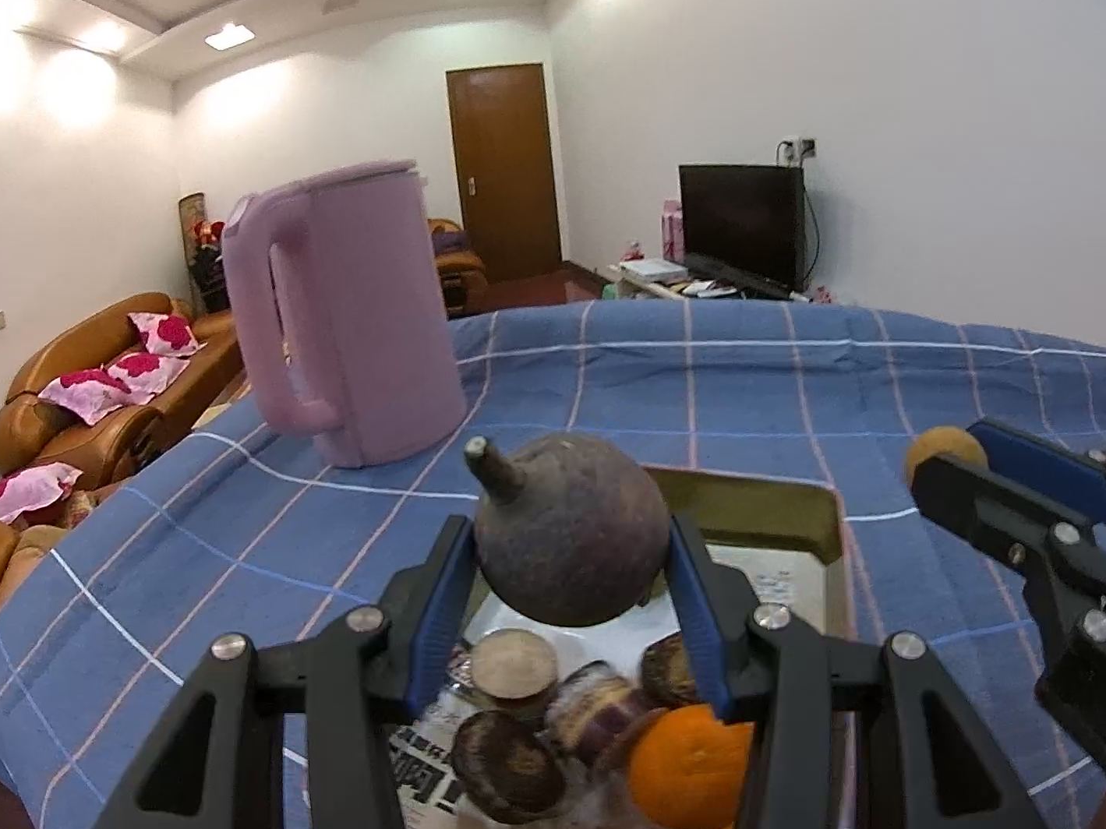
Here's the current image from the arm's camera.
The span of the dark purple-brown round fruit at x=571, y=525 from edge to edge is 4.4 centimeters.
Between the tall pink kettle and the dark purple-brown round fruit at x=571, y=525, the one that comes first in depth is the dark purple-brown round fruit.
